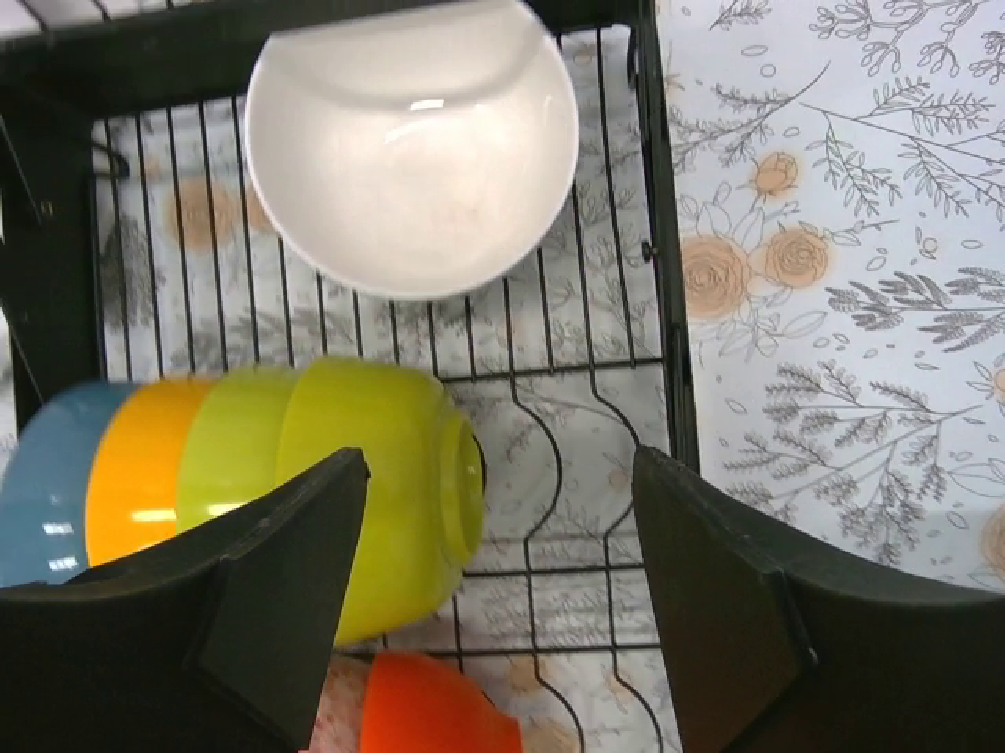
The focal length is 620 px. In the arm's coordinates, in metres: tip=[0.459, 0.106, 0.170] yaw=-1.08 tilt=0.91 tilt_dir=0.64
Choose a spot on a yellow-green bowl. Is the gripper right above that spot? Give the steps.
Yellow-green bowl: at (231, 447)
Where the gripper would land: (558, 432)
Error right in the picture ≈ -0.098 m
Error up in the picture ≈ -0.002 m
Picture right, in the arm's axes = (cos(yaw), sin(yaw)) = (cos(-1.08), sin(-1.08)) = (0.471, -0.882)
Picture up, in the arm's axes = (-sin(yaw), cos(yaw)) = (0.882, 0.471)
Move = error right × picture right + error up × picture up = -0.098 × (0.471, -0.882) + (-0.002) × (0.882, 0.471) = (-0.048, 0.085) m
New position = tip + move = (0.459, 0.106) + (-0.048, 0.085) = (0.411, 0.191) m
Distance to move = √((-0.048)² + 0.085²) = 0.098 m
Lined up (within 0.02 m)? 0.098 ≥ 0.02, so no
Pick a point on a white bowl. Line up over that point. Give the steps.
White bowl: at (413, 140)
Where the gripper would land: (558, 432)
Error right in the picture ≈ -0.067 m
Error up in the picture ≈ 0.138 m
Picture right, in the arm's axes = (cos(yaw), sin(yaw)) = (cos(-1.08), sin(-1.08)) = (0.471, -0.882)
Picture up, in the arm's axes = (-sin(yaw), cos(yaw)) = (0.882, 0.471)
Move = error right × picture right + error up × picture up = -0.067 × (0.471, -0.882) + 0.138 × (0.882, 0.471) = (0.090, 0.124) m
New position = tip + move = (0.459, 0.106) + (0.090, 0.124) = (0.549, 0.230) m
Distance to move = √(0.090² + 0.124²) = 0.153 m
Lined up before moving (within 0.02 m)? 0.153 ≥ 0.02, so no
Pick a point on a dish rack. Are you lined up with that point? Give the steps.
Dish rack: at (145, 262)
Where the gripper would land: (558, 432)
Error right in the picture ≈ -0.220 m
Error up in the picture ≈ 0.088 m
Picture right, in the arm's axes = (cos(yaw), sin(yaw)) = (cos(-1.08), sin(-1.08)) = (0.471, -0.882)
Picture up, in the arm's axes = (-sin(yaw), cos(yaw)) = (0.882, 0.471)
Move = error right × picture right + error up × picture up = -0.220 × (0.471, -0.882) + 0.088 × (0.882, 0.471) = (-0.026, 0.235) m
New position = tip + move = (0.459, 0.106) + (-0.026, 0.235) = (0.433, 0.341) m
Distance to move = √((-0.026)² + 0.235²) = 0.236 m
Lined up (within 0.02 m)? 0.236 ≥ 0.02, so no
